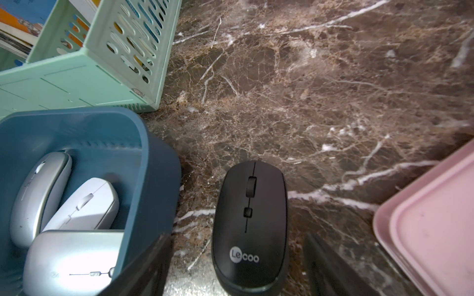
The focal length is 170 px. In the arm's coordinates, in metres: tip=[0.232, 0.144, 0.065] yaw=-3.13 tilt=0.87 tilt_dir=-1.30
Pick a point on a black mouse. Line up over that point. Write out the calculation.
Black mouse: pixel (250, 219)
Where the gripper would land: (246, 238)
Gap right in the picture ≈ 0.004 m
Gap up in the picture ≈ 0.012 m
Picture right, in the arm's axes = (cos(yaw), sin(yaw)) = (cos(-3.13), sin(-3.13)) = (-1.000, -0.012)
Picture up, in the arm's axes = (-sin(yaw), cos(yaw)) = (0.012, -1.000)
Move = gap right × picture right + gap up × picture up = 0.004 × (-1.000, -0.012) + 0.012 × (0.012, -1.000) = (-0.004, -0.012) m
Target = tip + move = (0.232, 0.144) + (-0.004, -0.012) = (0.228, 0.132) m
Length of the move = √((-0.004)² + (-0.012)²) = 0.013 m
Already lined up (within 0.02 m)? 0.013 < 0.02, so yes
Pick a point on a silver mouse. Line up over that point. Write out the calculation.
Silver mouse: pixel (38, 197)
Where the gripper would land: (246, 238)
Gap right in the picture ≈ -0.246 m
Gap up in the picture ≈ 0.031 m
Picture right, in the arm's axes = (cos(yaw), sin(yaw)) = (cos(-3.13), sin(-3.13)) = (-1.000, -0.012)
Picture up, in the arm's axes = (-sin(yaw), cos(yaw)) = (0.012, -1.000)
Move = gap right × picture right + gap up × picture up = -0.246 × (-1.000, -0.012) + 0.031 × (0.012, -1.000) = (0.246, -0.028) m
Target = tip + move = (0.232, 0.144) + (0.246, -0.028) = (0.478, 0.116) m
Length of the move = √(0.246² + (-0.028)²) = 0.248 m
Already lined up (within 0.02 m)? 0.248 ≥ 0.02, so no
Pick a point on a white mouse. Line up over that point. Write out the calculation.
White mouse: pixel (88, 212)
Where the gripper would land: (246, 238)
Gap right in the picture ≈ -0.163 m
Gap up in the picture ≈ 0.016 m
Picture right, in the arm's axes = (cos(yaw), sin(yaw)) = (cos(-3.13), sin(-3.13)) = (-1.000, -0.012)
Picture up, in the arm's axes = (-sin(yaw), cos(yaw)) = (0.012, -1.000)
Move = gap right × picture right + gap up × picture up = -0.163 × (-1.000, -0.012) + 0.016 × (0.012, -1.000) = (0.163, -0.014) m
Target = tip + move = (0.232, 0.144) + (0.163, -0.014) = (0.395, 0.130) m
Length of the move = √(0.163² + (-0.014)²) = 0.164 m
Already lined up (within 0.02 m)? 0.164 ≥ 0.02, so no
